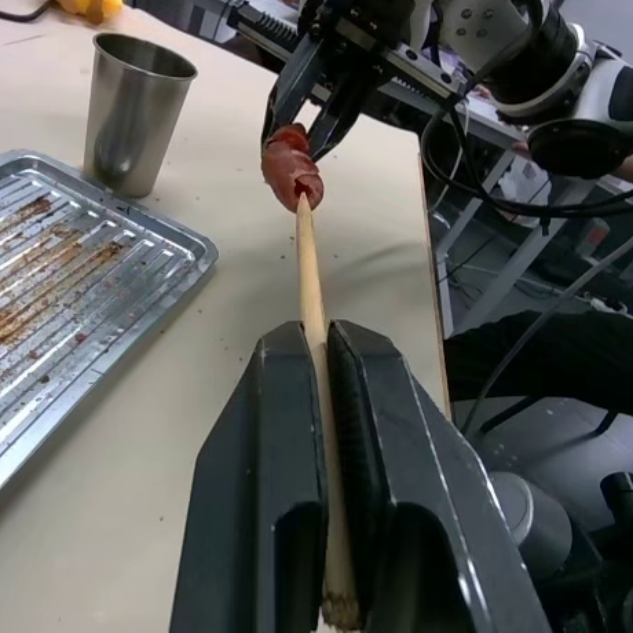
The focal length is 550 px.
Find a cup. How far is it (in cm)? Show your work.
Location: (134, 112)
Edge pixels: (90, 101), (172, 133)
Span in the image = sqrt((172 - 90)^2 + (133 - 101)^2) = 88 px
Actual span: about 5.1 cm
Distance from the camera = focal length * actual span / span in the image = 550 * 5.1 / 88 = 31.9 cm
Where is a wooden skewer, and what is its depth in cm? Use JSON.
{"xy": [308, 284], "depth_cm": 12.6}
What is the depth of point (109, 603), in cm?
17.2
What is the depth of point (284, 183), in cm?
19.1
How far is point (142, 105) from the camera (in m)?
0.32
